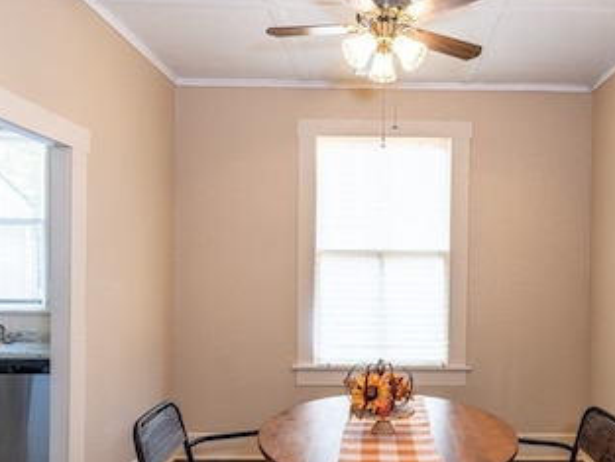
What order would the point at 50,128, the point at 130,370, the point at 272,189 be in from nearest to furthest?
the point at 50,128 < the point at 130,370 < the point at 272,189

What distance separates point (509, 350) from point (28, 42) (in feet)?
10.9

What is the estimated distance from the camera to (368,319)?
12.6 ft

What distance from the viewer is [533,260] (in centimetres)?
368

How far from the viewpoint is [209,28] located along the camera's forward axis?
3.36 meters

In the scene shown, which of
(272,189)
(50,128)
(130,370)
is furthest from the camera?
(272,189)

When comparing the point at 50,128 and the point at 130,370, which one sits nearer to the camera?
the point at 50,128

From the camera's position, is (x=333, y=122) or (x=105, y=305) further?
(x=333, y=122)

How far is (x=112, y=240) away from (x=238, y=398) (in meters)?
1.47

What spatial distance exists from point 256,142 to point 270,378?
5.72 ft

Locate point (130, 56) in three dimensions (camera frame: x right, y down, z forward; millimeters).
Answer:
(-1014, -1022, 3557)

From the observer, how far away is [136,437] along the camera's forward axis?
6.37ft

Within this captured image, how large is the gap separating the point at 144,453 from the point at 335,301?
2.11 m

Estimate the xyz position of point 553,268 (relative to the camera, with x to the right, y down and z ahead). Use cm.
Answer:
(183, 28, 364)

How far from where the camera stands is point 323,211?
398 cm

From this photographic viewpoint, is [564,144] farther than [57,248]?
Yes

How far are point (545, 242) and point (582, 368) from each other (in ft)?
3.24

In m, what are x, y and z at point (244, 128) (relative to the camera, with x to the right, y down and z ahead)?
(-0.42, -0.72, 4.12)

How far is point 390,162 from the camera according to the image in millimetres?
3924

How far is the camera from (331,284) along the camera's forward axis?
3.93m

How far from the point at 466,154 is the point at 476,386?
1.73m

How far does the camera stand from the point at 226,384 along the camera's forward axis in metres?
3.96

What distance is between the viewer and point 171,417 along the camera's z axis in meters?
2.39
